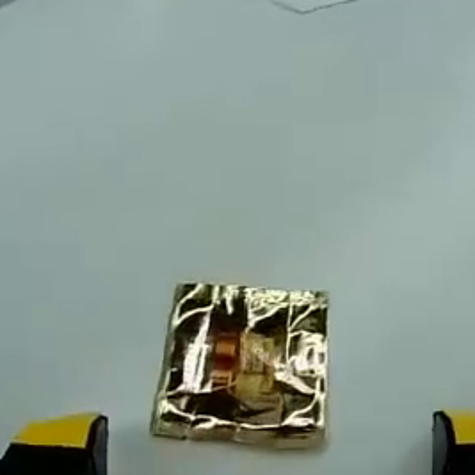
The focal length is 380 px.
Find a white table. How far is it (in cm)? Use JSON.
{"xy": [221, 121], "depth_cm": 21.7}
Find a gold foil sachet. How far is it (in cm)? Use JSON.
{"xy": [242, 385], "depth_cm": 13.2}
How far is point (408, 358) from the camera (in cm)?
13.5
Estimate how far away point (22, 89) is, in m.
0.276
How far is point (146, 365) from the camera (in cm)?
14.0
